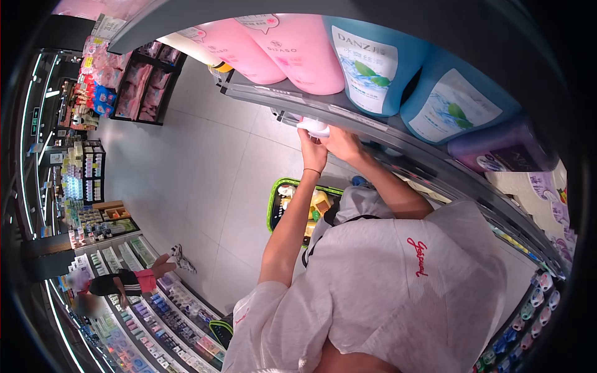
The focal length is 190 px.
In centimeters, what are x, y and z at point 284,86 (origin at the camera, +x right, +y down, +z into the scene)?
(-1.1, -19.2, 34.1)

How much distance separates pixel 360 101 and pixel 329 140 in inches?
6.69

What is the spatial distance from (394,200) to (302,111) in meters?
0.253

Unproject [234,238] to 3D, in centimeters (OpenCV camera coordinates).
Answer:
(-53.4, 52.1, 174.6)

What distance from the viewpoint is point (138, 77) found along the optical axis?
57.16 inches

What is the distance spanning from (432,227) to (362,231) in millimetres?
131

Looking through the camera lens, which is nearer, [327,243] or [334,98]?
[334,98]

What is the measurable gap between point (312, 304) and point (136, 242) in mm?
3217

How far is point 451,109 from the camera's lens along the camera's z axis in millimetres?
124

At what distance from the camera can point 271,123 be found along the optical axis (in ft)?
5.148

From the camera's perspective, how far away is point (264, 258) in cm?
37.8

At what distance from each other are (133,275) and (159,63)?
101.98 inches

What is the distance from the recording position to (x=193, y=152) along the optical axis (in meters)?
1.945

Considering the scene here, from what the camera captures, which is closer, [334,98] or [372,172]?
[334,98]

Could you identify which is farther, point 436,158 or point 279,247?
point 279,247

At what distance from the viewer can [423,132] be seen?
0.225 metres

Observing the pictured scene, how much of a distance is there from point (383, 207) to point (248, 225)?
1.422 m

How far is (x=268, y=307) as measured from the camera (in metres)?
0.262

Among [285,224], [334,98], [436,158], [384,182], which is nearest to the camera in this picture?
[436,158]

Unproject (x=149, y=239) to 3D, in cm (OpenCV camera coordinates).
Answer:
(-228.6, 89.0, 241.7)

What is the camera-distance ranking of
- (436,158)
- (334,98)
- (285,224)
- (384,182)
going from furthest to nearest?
1. (285,224)
2. (384,182)
3. (334,98)
4. (436,158)

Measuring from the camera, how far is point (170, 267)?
1.784 m

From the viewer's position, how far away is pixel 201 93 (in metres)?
1.814
